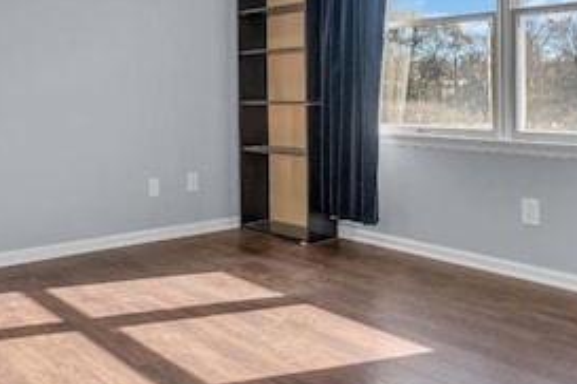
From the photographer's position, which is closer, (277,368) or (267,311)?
(277,368)

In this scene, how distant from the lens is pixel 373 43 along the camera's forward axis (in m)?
3.92

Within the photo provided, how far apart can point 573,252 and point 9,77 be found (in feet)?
9.87

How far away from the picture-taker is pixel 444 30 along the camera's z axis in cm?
387

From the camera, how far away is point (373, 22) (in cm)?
391

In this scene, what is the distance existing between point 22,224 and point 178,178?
3.75 ft

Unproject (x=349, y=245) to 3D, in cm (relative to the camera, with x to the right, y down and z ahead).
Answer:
(35, 31, 429)

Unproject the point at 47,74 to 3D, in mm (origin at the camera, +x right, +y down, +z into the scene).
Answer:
(-1407, -676, 3522)

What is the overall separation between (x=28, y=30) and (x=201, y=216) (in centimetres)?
177

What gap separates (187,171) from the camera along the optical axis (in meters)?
4.36

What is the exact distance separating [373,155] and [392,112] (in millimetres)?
315

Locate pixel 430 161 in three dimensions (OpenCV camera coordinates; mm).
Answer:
(784, -203, 3967)

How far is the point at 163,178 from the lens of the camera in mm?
4220

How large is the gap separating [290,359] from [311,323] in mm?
394

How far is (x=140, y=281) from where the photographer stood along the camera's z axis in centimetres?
333

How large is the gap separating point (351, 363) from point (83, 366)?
0.96m

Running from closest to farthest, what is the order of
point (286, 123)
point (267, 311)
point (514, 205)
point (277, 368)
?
point (277, 368)
point (267, 311)
point (514, 205)
point (286, 123)

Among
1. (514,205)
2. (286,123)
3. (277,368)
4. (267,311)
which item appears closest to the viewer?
(277,368)

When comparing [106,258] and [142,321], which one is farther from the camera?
[106,258]

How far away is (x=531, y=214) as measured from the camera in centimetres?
358

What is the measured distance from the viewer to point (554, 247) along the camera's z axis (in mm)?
3524

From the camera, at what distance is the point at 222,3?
444cm

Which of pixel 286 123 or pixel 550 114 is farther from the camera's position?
pixel 286 123
